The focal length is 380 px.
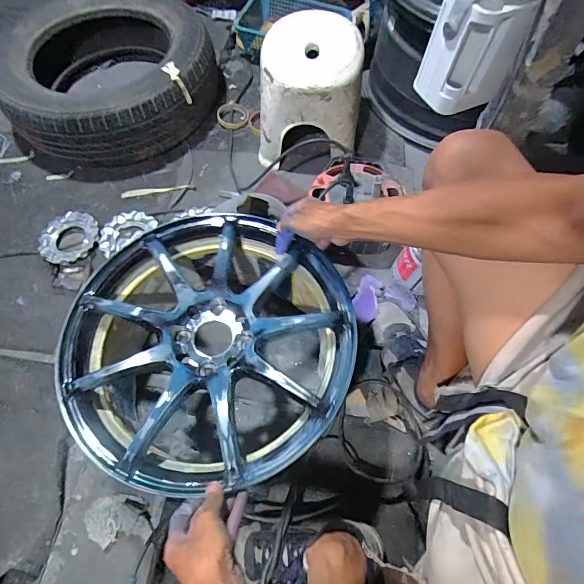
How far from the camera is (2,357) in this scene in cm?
75.2

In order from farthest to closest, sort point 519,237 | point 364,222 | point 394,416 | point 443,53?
point 394,416 → point 443,53 → point 364,222 → point 519,237

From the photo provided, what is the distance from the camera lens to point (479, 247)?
0.398 m

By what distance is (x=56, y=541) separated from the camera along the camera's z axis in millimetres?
622

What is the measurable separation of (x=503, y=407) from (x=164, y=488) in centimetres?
40.4

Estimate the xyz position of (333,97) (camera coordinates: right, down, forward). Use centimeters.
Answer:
(8.4, -39.7, 77.5)

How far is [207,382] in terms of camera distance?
544 mm

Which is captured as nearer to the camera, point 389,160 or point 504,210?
point 504,210

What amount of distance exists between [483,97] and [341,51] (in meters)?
0.323

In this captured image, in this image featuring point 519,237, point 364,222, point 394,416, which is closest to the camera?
point 519,237

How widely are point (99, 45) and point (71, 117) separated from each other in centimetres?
39.4

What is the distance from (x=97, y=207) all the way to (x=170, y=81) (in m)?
0.338

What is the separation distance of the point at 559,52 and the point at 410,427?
62.4 cm

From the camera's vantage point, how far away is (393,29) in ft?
2.788

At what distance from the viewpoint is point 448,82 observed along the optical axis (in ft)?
1.924

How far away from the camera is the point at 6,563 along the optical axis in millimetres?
607

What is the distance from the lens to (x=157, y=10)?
97.6 centimetres

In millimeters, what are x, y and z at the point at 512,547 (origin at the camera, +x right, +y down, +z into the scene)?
(182, 211, 314)

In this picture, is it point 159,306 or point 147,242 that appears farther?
point 159,306

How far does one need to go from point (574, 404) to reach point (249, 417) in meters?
0.505

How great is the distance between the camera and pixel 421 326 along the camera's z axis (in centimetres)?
80.2

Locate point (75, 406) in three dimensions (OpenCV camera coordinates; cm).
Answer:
(-29.4, 15.5, 51.5)

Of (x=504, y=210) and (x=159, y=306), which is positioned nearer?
(x=504, y=210)
